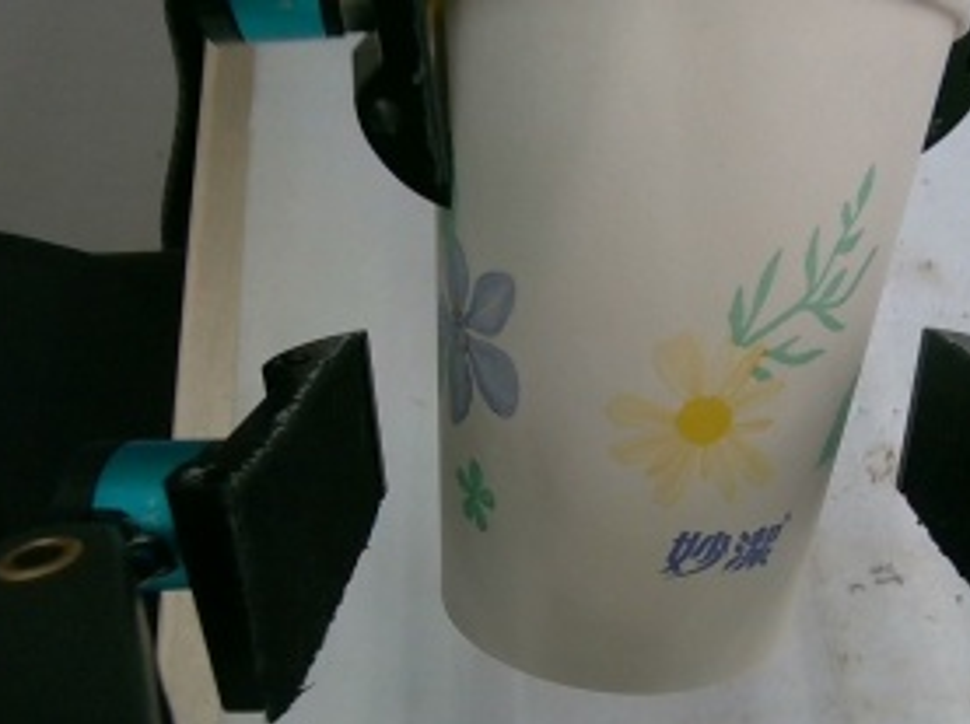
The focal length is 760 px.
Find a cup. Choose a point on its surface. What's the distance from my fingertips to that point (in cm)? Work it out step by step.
Where the fingertips would meet: at (640, 463), depth ~ 11.2 cm
Cup: at (646, 264), depth ~ 7.0 cm
Ahead = object depth - fingertip depth = 7.0 - 11.2 = -4.2 cm
Right of the fingertips ~ -0.3 cm
Down from the fingertips ~ -2.1 cm
Distance = sqrt(ahead**2 + right**2 + down**2) = sqrt((-4.2)**2 + (-0.3)**2 + (-2.1)**2) = 4.7 cm
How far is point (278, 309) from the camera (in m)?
0.202
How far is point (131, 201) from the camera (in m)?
0.855
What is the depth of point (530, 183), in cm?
7.0
